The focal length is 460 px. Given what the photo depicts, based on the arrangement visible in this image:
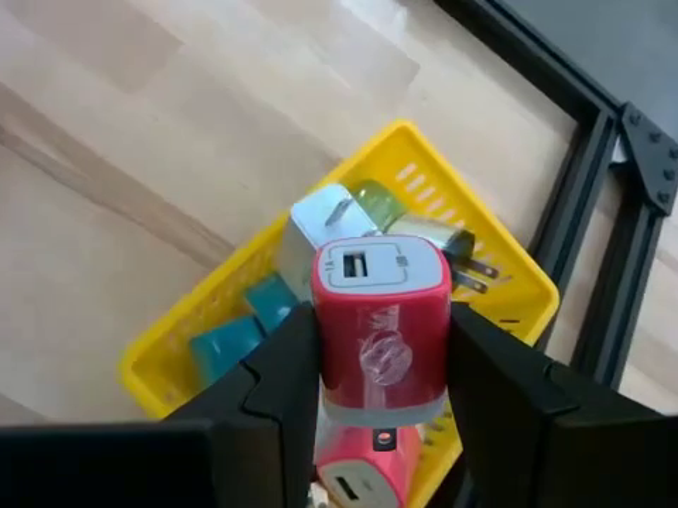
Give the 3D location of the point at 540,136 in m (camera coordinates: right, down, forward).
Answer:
(0.136, -0.080, 0.306)

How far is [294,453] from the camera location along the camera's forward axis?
0.237 feet

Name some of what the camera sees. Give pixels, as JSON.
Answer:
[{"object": "yellow mesh tray", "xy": [188, 373]}]

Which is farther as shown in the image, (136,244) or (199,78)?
(199,78)

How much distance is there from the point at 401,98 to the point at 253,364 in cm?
23.5

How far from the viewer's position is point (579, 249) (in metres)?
0.271

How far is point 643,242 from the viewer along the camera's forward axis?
29.4 cm

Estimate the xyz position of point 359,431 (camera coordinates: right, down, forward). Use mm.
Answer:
(7, 63, 164)

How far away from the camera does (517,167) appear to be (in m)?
0.293

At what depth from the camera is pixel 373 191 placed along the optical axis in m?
0.213

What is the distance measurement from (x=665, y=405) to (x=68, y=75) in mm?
384

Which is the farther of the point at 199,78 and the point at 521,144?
the point at 521,144

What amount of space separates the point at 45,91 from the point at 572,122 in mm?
319

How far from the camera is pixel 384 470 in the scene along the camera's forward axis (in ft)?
0.518

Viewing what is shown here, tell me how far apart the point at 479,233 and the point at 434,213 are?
0.023 meters

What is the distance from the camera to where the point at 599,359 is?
0.850 ft

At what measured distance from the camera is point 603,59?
69.98 inches

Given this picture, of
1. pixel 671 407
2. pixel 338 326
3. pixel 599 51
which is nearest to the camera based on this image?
pixel 338 326
